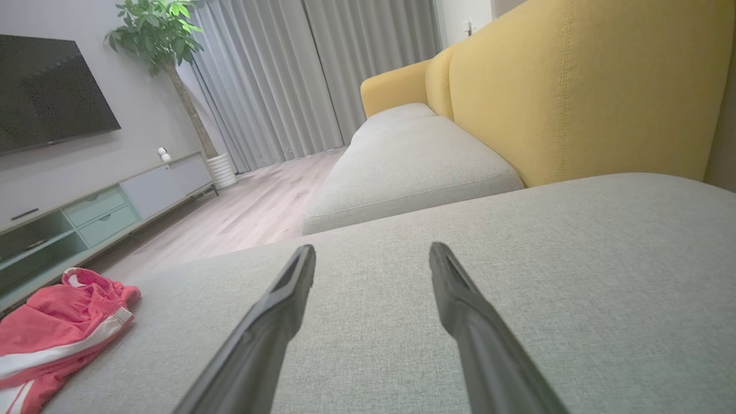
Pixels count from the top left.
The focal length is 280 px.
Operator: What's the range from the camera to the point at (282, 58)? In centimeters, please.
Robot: 337.9
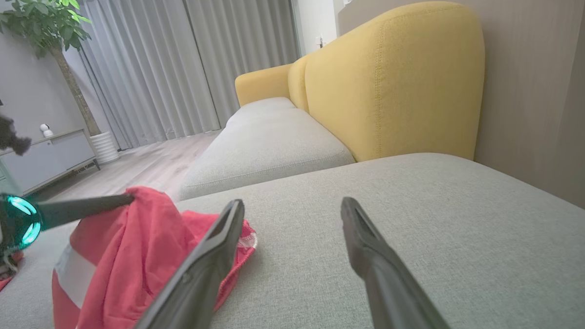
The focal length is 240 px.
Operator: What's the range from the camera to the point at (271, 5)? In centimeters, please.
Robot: 343.0
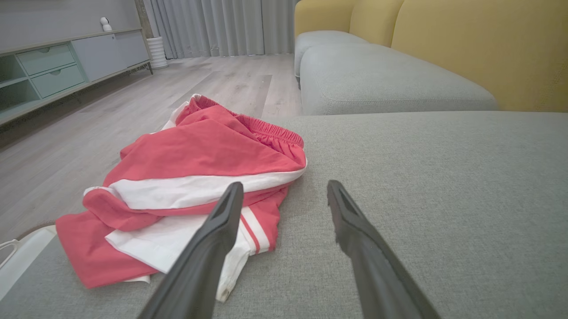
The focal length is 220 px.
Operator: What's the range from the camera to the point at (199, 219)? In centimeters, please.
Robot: 20.6
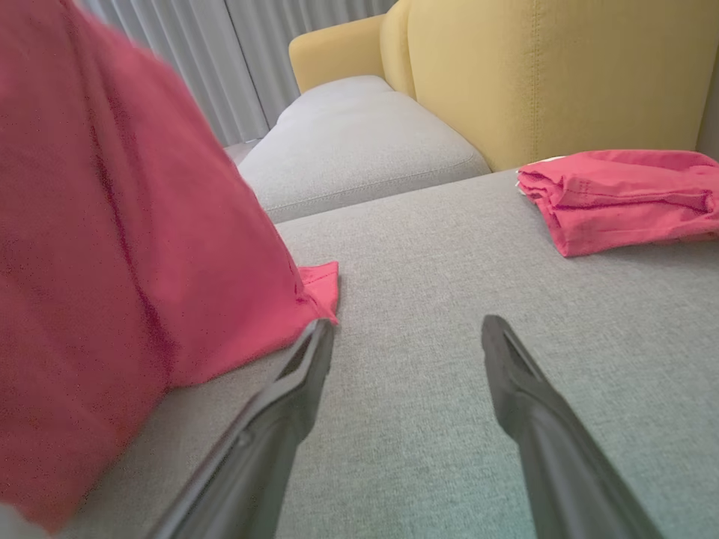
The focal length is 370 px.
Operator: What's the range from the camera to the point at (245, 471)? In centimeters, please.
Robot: 6.5
